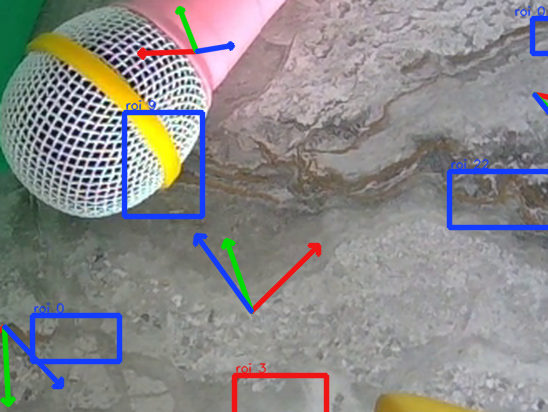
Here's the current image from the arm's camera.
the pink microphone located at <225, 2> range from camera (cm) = 17.2
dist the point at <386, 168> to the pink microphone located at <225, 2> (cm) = 6.7
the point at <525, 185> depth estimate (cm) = 19.5
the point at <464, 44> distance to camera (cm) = 20.8
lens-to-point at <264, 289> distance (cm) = 18.4
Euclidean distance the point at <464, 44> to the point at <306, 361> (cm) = 10.8
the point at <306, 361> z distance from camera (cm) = 17.9
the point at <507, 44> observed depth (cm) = 20.8
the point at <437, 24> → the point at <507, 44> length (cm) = 2.1
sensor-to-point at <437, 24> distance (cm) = 21.0
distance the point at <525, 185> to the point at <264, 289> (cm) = 7.9
